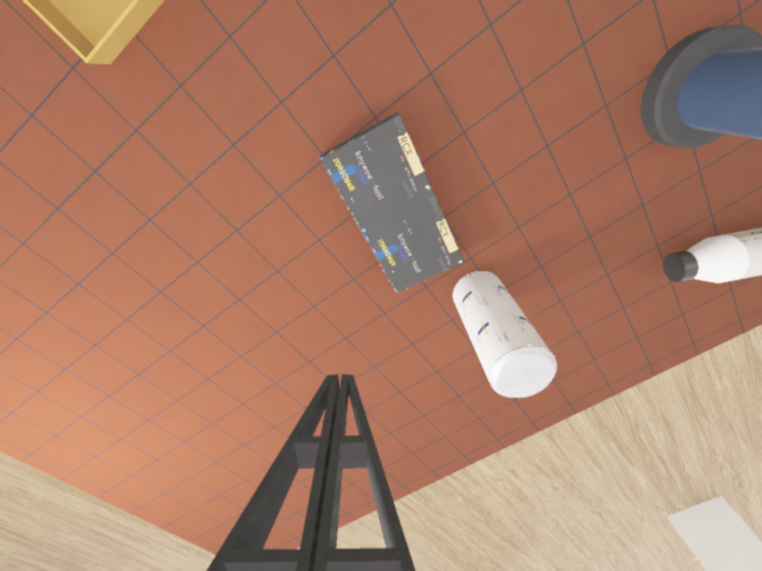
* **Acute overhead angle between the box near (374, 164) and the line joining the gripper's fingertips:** 63 deg
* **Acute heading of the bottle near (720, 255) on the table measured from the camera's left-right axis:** 11 deg
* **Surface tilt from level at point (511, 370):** 0 deg
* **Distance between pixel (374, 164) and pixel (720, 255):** 34.5 cm
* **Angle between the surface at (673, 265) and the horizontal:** 90 deg
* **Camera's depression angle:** 60 deg
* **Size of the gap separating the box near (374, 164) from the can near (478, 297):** 2.5 cm
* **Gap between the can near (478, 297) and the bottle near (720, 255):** 17.0 cm
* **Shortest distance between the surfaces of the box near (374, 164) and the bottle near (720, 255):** 21.5 cm
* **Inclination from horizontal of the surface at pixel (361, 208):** 0 deg
